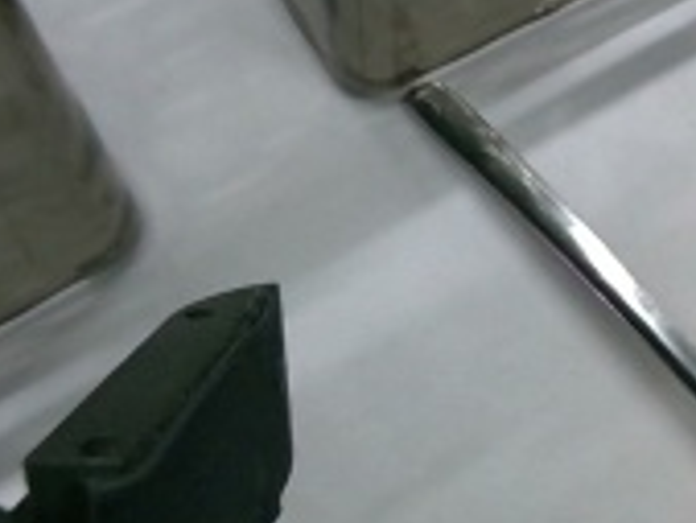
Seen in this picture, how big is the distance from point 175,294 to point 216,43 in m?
0.054

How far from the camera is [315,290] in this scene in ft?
0.562

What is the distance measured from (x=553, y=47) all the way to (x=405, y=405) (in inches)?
3.29

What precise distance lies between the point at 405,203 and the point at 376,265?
0.014 meters

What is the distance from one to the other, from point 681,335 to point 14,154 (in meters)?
0.116

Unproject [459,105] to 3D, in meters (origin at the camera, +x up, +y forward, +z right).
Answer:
(0.032, 0.182, 0.023)

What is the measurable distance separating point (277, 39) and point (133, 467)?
0.137 metres

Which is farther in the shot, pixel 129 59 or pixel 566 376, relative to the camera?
pixel 129 59

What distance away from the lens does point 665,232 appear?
0.563 ft

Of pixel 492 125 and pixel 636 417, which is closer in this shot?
pixel 636 417

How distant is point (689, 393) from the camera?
0.523ft

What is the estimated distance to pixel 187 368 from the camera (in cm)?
8.3

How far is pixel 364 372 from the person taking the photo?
0.542 ft

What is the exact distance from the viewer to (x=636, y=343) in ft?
0.537

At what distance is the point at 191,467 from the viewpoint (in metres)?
0.077

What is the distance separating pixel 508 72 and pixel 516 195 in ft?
0.096

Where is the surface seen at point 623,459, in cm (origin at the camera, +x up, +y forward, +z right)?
(-3.6, 15.6, 5.0)

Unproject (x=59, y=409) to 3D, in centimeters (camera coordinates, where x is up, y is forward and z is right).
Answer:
(-2.6, 16.6, -4.9)

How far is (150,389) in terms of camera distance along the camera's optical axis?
8.0 centimetres

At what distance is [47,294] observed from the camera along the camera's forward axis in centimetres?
16.7
